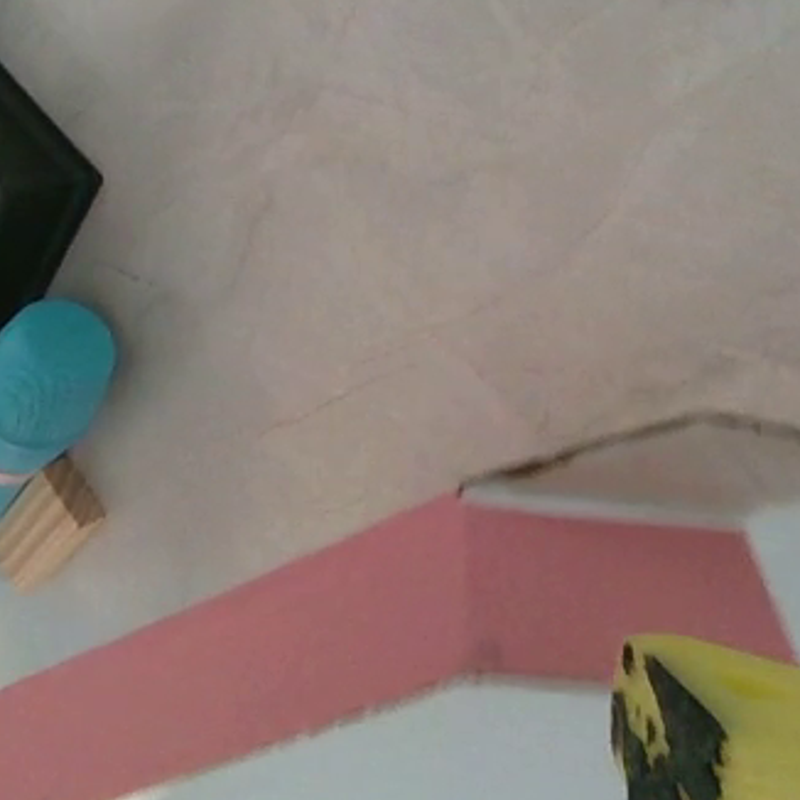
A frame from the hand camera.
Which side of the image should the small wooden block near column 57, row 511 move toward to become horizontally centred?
right
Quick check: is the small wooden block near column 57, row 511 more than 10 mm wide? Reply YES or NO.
YES
